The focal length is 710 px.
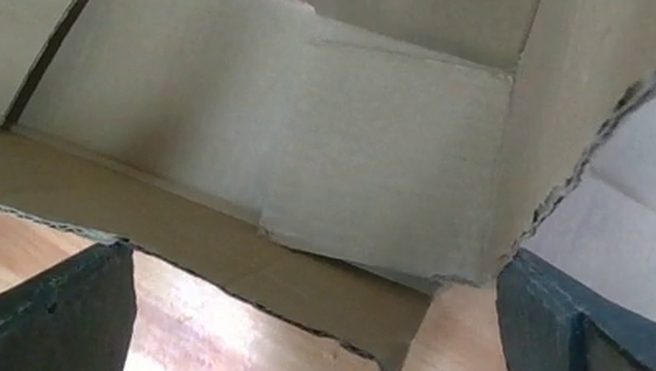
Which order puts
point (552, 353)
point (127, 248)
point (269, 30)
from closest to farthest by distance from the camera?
point (552, 353) → point (127, 248) → point (269, 30)

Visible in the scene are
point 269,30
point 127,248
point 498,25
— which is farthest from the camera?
point 269,30

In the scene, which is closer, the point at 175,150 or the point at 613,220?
the point at 613,220

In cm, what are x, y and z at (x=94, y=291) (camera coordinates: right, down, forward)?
(-4.1, 1.9, 12.6)

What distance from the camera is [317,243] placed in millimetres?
189

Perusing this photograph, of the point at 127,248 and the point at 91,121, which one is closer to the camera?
the point at 127,248

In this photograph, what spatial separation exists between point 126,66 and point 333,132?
0.066 m

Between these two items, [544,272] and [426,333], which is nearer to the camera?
[544,272]

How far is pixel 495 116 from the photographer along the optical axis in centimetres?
18.5

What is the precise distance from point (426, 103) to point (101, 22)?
0.100 meters

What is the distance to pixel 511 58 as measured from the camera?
0.589 ft

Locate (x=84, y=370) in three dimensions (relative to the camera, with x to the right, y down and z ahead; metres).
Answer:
(-0.041, 0.032, 0.122)

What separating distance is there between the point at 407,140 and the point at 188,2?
77 mm

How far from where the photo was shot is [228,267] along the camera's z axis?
6.41 inches

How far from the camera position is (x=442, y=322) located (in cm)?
18.5

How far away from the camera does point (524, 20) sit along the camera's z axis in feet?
0.531

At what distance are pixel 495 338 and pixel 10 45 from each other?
16.5 centimetres

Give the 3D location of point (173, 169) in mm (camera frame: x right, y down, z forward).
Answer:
(-44, -5, 202)

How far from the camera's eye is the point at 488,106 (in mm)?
186

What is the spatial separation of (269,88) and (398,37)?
0.126 feet

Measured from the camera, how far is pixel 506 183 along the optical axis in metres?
0.165

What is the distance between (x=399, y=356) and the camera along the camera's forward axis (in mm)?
172

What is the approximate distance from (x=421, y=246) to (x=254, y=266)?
0.145 feet
